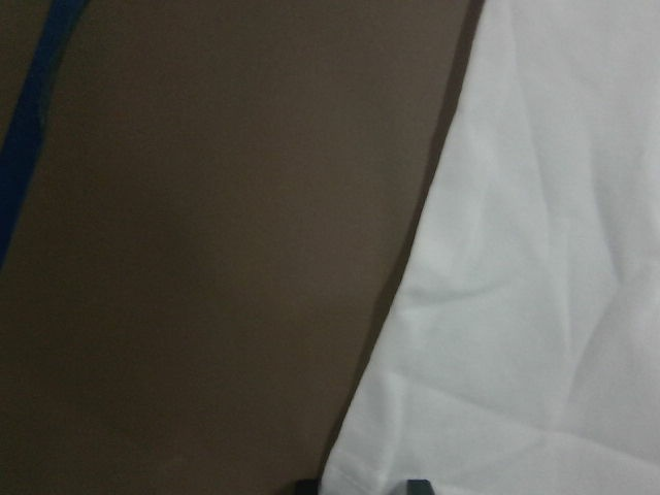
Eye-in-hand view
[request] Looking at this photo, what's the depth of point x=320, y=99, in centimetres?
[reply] 14.8
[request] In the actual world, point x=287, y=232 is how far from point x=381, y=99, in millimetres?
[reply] 51
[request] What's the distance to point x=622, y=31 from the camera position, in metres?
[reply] 0.165
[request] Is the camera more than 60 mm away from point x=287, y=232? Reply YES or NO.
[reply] YES
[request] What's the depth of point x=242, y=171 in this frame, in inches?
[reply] 5.7
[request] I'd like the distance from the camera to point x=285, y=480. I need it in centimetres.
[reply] 14.9
